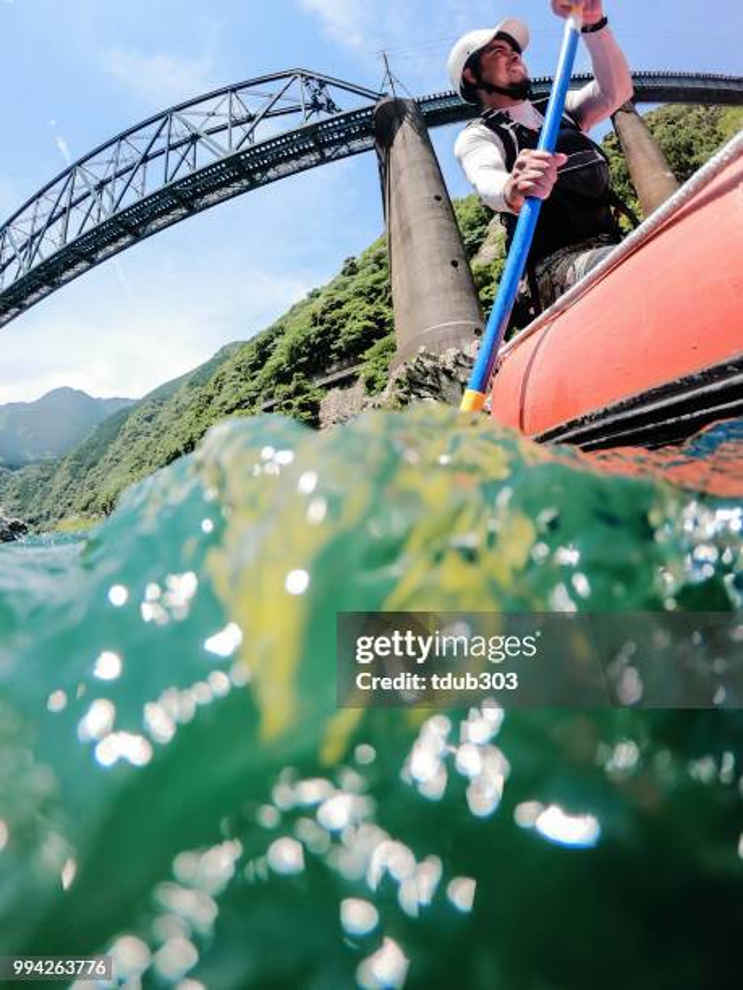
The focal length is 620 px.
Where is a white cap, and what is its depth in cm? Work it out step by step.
Position in the image: (479, 44)
Edges: (447, 68), (522, 21)
Apparent size = √((522 - 447)² + (68 - 21)²) = 89 px
Physical size ≈ 24.5 cm
Depth = focal length · physical size / apparent size = 620 · 24.5 / 89 = 170.7 cm
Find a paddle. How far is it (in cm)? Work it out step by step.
Position in the image: (522, 227)
Edges: (473, 411), (580, 10)
Apparent size = √((580 - 473)² + (411 - 10)²) = 415 px
Physical size ≈ 107.3 cm
Depth = focal length · physical size / apparent size = 620 · 107.3 / 415 = 160.3 cm
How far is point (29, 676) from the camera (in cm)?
71.8
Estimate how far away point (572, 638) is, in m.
0.711
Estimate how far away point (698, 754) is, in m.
0.666
